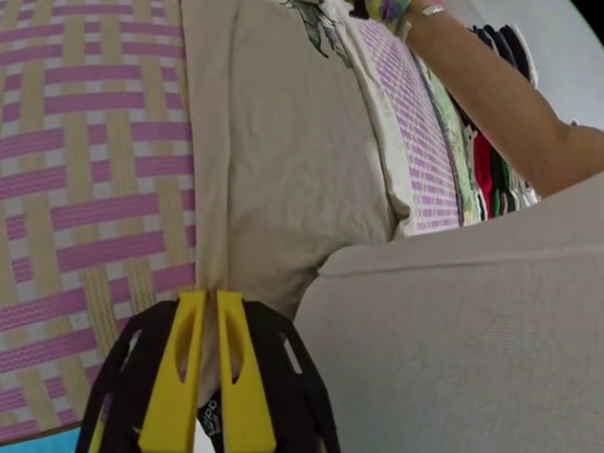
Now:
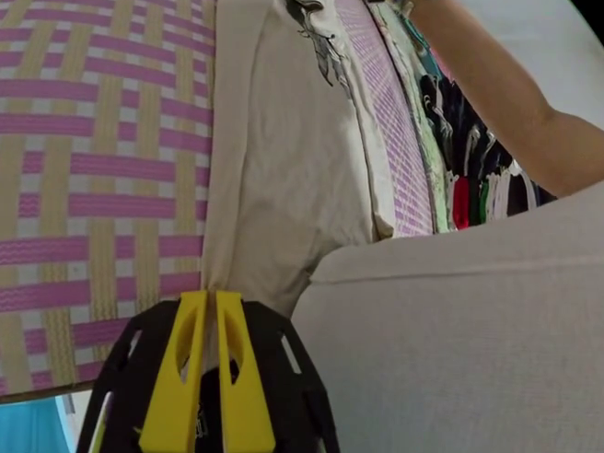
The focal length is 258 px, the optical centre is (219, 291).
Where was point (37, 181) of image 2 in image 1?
[23, 243]
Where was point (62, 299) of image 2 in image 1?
[69, 345]
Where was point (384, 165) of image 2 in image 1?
[395, 135]
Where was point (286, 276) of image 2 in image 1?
[291, 279]
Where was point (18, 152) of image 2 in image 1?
[0, 218]
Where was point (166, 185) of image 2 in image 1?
[149, 217]
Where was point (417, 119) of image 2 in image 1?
[426, 75]
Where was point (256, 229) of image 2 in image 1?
[252, 240]
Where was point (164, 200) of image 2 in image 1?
[149, 233]
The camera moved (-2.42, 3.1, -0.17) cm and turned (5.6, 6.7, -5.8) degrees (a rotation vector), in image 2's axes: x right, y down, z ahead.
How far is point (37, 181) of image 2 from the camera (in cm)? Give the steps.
In image 1: (23, 243)
Lens distortion: too large to triangulate
Depth ≈ 11.1 cm
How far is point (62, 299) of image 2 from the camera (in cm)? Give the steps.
In image 1: (69, 345)
Lens distortion: too large to triangulate
Depth ≈ 12.4 cm
